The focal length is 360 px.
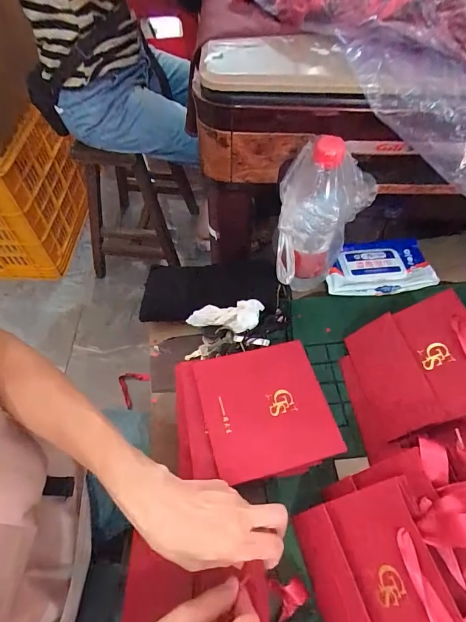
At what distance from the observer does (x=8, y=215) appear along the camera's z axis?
0.941 meters

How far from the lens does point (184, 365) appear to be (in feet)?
1.408

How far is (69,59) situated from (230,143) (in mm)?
540

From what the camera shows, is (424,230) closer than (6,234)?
Yes

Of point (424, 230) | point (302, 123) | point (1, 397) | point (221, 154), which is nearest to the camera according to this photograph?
point (1, 397)

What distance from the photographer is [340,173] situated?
38.5 centimetres

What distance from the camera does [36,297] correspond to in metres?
1.136

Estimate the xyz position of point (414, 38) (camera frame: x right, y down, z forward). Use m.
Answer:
(0.188, -0.282, 0.378)

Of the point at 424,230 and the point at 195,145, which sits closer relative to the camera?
the point at 424,230

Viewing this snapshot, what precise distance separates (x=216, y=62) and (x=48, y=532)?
21.35 inches

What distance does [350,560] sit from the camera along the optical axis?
0.315 m

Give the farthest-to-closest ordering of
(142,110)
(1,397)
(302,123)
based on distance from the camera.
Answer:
(142,110) > (302,123) > (1,397)

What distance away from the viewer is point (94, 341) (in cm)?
103.3

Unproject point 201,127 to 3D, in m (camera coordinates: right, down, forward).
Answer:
(-0.037, -0.214, 0.422)

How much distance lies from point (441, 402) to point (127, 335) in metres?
0.832

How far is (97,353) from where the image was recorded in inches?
40.55

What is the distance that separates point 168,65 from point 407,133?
708 mm

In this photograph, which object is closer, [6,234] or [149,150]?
[149,150]

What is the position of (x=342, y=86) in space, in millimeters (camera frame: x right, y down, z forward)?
(113, -231, 373)

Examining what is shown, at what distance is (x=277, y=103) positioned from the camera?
37.9cm

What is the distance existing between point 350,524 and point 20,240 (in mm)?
1059

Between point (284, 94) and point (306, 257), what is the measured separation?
19.0 centimetres

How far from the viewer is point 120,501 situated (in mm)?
298
